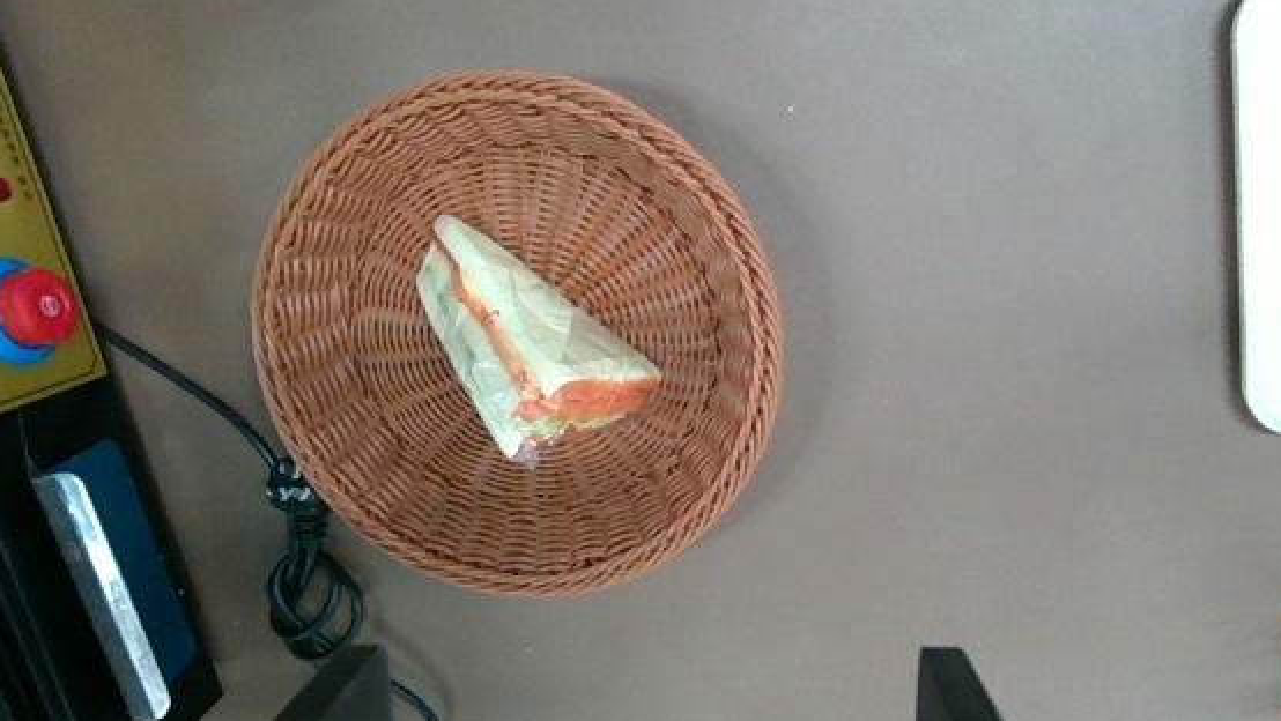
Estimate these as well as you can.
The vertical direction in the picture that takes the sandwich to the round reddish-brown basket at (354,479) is down.
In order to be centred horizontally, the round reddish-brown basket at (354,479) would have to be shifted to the right.
